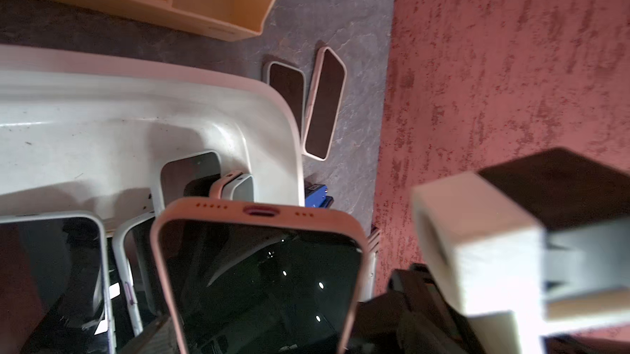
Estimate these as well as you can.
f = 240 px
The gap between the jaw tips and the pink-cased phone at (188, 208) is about 2.3 inches.
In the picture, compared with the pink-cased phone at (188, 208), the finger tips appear lower.
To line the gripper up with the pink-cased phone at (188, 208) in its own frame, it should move 1.3 inches to the left and 1.8 inches up.
